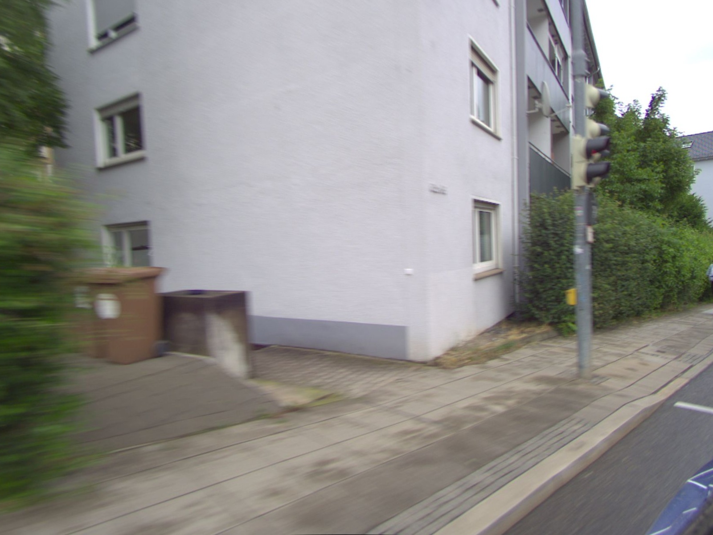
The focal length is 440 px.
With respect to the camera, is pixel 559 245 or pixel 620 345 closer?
pixel 620 345

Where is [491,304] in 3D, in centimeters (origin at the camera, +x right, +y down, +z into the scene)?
(271, 71, 893)

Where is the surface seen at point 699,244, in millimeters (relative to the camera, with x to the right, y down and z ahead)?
(11250, -736, 14761)

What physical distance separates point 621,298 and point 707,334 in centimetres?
179

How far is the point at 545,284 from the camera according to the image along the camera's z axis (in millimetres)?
8804

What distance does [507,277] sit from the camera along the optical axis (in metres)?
10.0

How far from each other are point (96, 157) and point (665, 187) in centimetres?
1934

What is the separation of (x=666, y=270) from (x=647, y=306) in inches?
41.9

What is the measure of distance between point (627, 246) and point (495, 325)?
3.95m

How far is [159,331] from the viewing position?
528 cm

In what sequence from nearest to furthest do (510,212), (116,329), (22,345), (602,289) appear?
(116,329)
(22,345)
(602,289)
(510,212)

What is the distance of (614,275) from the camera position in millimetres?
9887

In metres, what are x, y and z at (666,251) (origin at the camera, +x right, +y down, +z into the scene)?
(8.28, -0.42, 11.99)

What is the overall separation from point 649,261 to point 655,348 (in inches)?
188

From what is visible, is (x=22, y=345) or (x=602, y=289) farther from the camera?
(x=602, y=289)

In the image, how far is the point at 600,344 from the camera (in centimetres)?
780

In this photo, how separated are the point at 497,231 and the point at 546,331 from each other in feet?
7.94

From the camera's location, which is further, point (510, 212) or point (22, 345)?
point (510, 212)

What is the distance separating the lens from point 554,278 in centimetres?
869

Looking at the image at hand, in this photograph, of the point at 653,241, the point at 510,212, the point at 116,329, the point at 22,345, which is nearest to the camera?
the point at 116,329

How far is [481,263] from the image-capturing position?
8857 mm

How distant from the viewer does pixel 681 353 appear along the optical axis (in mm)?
7366

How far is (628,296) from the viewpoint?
10860mm
